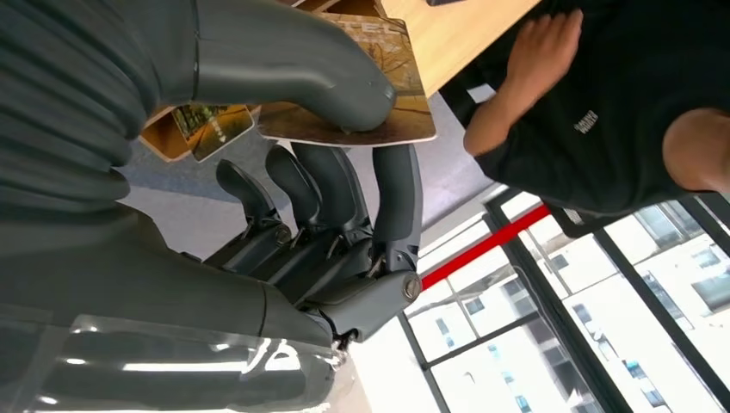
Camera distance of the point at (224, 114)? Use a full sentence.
From where the picture was taken, the point at (224, 114) is about 27.1 centimeters away.
